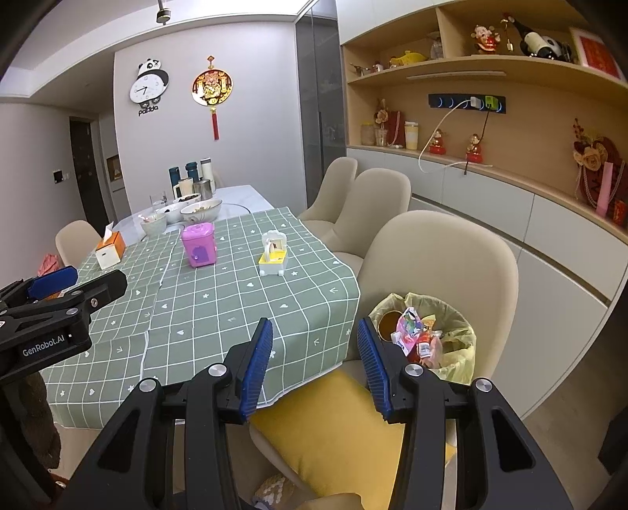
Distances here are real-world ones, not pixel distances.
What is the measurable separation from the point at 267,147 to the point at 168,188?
1027 millimetres

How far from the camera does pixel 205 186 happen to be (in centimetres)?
119.0

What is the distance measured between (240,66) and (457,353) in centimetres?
251.0

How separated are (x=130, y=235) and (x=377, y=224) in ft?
3.683

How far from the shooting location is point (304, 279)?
50.5 centimetres

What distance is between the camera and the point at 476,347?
404mm

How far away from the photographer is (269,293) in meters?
0.469

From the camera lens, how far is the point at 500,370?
0.745 m

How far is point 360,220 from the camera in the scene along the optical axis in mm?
1137

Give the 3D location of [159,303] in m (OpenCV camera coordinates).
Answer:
(-0.336, 0.086, 0.447)

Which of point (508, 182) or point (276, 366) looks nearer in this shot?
point (276, 366)

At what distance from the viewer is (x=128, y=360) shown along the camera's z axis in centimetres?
30.7

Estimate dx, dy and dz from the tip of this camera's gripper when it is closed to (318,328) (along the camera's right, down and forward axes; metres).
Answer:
(0.006, 0.075, 0.280)

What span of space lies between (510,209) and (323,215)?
1167mm

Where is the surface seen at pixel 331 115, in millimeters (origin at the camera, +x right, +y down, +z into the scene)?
(127, -1104, 1571)

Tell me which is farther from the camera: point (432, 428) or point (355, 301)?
point (355, 301)

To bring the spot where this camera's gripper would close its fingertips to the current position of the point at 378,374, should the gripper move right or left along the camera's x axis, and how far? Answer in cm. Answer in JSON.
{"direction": "right", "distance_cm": 2.4}

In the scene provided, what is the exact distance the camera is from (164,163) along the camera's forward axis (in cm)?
177.3

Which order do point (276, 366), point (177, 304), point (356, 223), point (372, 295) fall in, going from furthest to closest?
point (356, 223) → point (372, 295) → point (177, 304) → point (276, 366)

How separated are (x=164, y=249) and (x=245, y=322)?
0.495 meters

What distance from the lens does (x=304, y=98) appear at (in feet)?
6.072

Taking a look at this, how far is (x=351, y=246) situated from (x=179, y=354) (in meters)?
1.008

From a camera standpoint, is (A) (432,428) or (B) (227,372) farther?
(B) (227,372)

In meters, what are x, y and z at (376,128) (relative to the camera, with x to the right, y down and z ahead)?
(0.404, -0.870, 1.357)

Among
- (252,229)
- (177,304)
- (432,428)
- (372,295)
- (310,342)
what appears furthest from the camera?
(252,229)

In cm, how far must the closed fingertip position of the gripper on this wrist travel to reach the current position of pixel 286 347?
25.3

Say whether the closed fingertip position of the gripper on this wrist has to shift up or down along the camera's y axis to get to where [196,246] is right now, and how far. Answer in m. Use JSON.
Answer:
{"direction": "up", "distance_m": 0.077}
